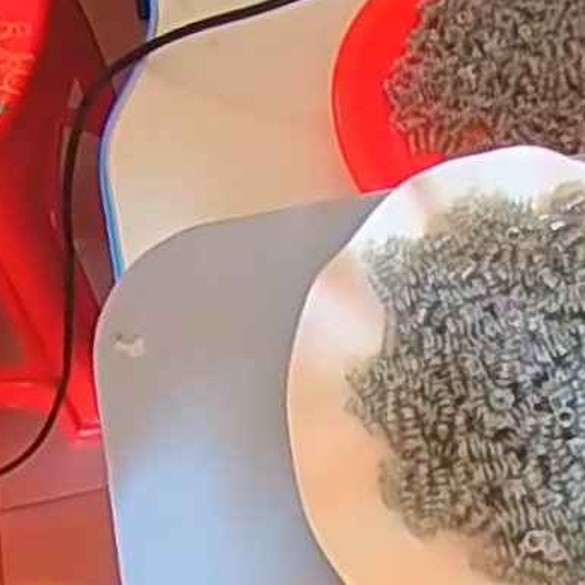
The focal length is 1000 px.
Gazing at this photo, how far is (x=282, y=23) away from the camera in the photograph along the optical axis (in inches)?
17.92

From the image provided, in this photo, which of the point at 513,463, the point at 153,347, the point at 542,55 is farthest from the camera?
the point at 542,55

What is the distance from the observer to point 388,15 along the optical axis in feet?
1.599

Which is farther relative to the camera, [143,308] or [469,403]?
[143,308]

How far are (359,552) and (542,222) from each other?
0.128m

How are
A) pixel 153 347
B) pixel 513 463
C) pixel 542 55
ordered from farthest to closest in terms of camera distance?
pixel 542 55, pixel 153 347, pixel 513 463

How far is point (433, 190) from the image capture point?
350mm

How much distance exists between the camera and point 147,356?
1.135 feet

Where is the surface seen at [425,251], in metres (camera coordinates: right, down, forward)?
(0.045, -0.015, 0.340)

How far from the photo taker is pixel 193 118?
1.604ft

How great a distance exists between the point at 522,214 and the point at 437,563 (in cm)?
12.0

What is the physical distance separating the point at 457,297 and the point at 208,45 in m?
0.212

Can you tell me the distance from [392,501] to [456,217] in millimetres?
100

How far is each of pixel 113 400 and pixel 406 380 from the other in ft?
0.325

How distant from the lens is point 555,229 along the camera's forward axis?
344mm

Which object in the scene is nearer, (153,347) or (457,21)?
(153,347)

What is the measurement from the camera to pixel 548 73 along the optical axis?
0.464 meters

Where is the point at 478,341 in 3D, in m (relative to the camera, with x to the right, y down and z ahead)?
(0.059, 0.015, 0.322)

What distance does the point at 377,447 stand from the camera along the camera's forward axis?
31.8 centimetres

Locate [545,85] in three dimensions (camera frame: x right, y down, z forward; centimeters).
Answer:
(11.8, -9.7, 46.3)

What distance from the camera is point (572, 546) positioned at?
305mm

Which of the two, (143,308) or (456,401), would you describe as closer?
(456,401)
